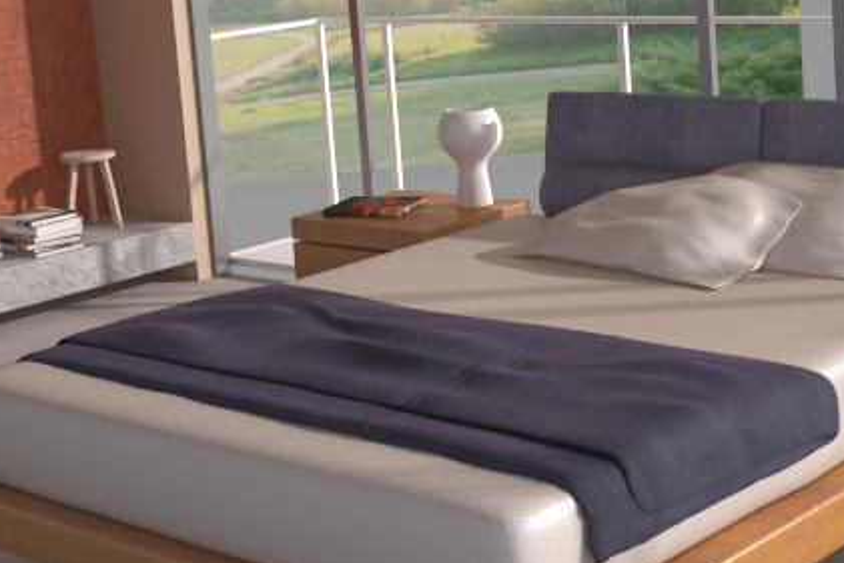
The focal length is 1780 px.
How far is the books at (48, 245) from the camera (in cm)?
753.2
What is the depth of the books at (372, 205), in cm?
624.2
